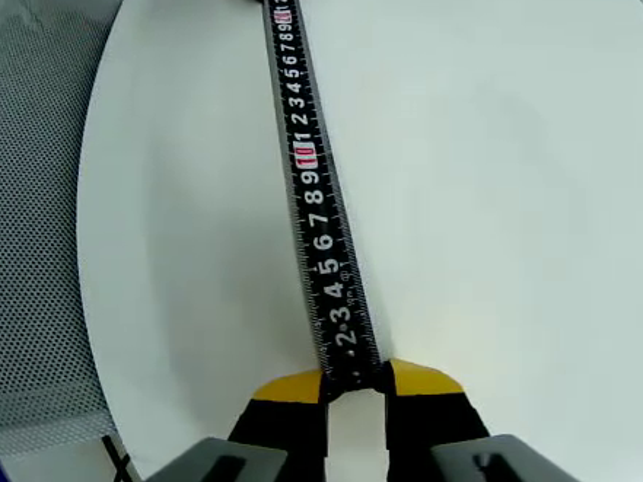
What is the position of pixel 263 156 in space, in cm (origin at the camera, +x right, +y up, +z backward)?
(-3.0, 4.2, -14.9)

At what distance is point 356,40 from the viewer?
0.487 feet

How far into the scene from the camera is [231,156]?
0.498ft

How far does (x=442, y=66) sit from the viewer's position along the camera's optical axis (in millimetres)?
138

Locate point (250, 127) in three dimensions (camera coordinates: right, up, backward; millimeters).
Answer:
(-39, 59, -152)

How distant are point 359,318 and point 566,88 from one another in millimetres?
178

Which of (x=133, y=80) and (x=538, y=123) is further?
(x=133, y=80)

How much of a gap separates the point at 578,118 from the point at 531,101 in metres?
0.034

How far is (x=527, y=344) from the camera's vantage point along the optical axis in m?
0.117

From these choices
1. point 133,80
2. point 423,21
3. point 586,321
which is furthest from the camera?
point 133,80

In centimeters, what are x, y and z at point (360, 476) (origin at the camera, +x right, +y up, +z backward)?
(1.5, -12.1, -12.3)

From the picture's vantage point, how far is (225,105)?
15.7cm

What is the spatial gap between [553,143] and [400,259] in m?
0.106

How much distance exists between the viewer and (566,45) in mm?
126

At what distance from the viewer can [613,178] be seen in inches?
4.49

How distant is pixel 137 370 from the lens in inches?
5.88

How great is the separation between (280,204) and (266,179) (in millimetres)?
15

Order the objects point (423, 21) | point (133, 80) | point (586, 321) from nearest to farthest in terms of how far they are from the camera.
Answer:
point (586, 321)
point (423, 21)
point (133, 80)

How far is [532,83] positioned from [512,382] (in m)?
0.163

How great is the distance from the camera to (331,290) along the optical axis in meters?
0.121

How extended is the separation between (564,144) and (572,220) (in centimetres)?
4.3

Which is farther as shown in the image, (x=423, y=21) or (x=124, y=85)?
(x=124, y=85)

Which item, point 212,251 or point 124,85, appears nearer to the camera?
point 212,251
